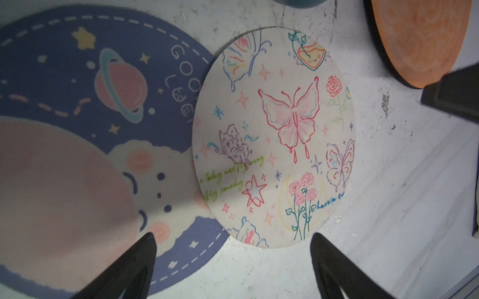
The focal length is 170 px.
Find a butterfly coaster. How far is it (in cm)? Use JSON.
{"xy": [275, 133], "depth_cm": 14.7}
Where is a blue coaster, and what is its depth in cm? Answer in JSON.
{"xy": [103, 72], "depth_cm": 10.2}
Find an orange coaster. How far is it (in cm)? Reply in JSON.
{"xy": [421, 27], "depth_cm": 20.0}
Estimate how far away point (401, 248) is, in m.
0.23
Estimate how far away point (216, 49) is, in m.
0.12
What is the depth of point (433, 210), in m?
0.26
